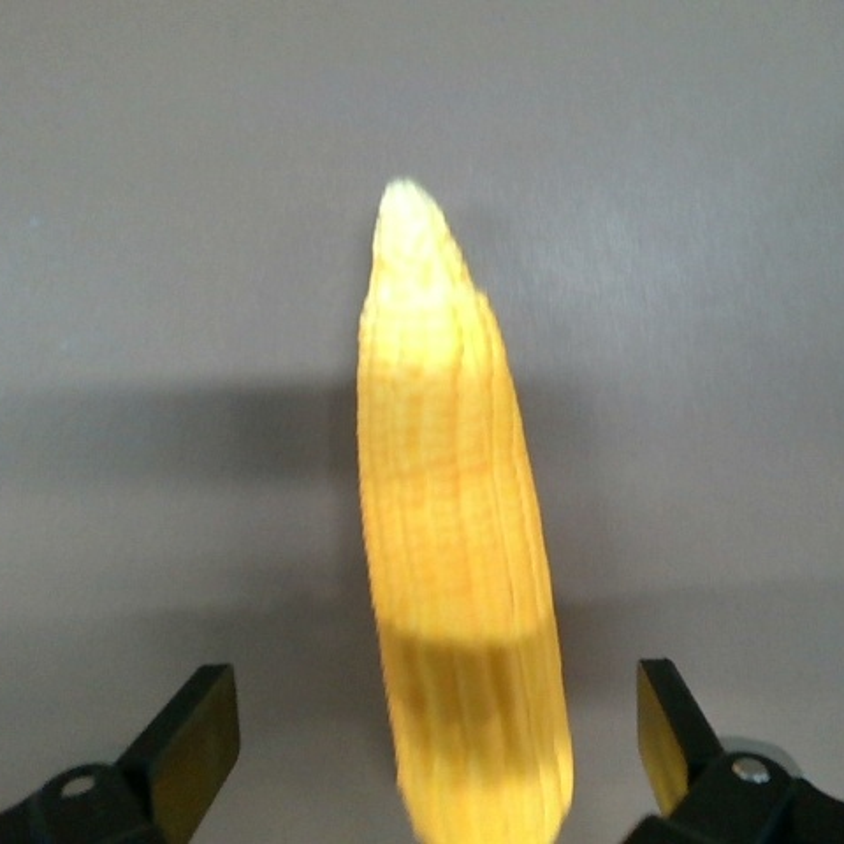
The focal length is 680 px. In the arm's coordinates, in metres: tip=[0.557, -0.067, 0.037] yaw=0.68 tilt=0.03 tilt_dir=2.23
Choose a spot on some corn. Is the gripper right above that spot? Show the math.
Corn: at (463, 602)
Going straight down, the gripper lands at: (439, 672)
Gap right in the picture ≈ 0.005 m
Gap up in the picture ≈ 0.018 m
Picture right, in the arm's axes = (cos(yaw), sin(yaw)) = (cos(0.68), sin(0.68)) = (0.778, 0.629)
Picture up, in the arm's axes = (-sin(yaw), cos(yaw)) = (-0.629, 0.778)
Move = gap right × picture right + gap up × picture up = 0.005 × (0.778, 0.629) + 0.018 × (-0.629, 0.778) = (-0.007, 0.017) m
Goal = tip + move = (0.557, -0.067) + (-0.007, 0.017) = (0.550, -0.050) m
Distance to move = √((-0.007)² + 0.017²) = 0.018 m
Lined up (within 0.02 m)? 0.018 < 0.02, so yes
